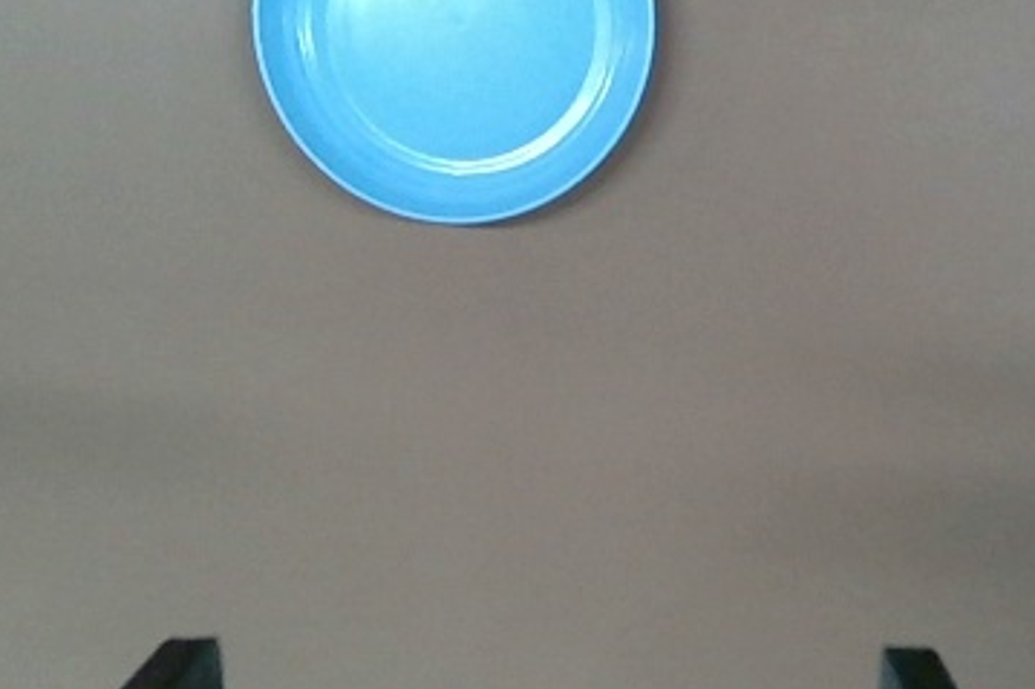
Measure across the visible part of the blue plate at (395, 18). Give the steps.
Real size: about 19.7 cm
Endpoints: (255, 18), (653, 18)
Apparent size = 653 - 255 = 398 px
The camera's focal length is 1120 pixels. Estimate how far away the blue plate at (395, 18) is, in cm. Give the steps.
Distance from the camera = focal length * real size / apparent size = 1120 * 19.7 / 398 = 55.4 cm
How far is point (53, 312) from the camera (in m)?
0.60
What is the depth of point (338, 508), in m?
0.62
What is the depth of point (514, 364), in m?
0.60
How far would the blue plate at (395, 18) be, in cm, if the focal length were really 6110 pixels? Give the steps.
Distance from the camera = focal length * real size / apparent size = 6110 * 19.7 / 398 = 302.4 cm
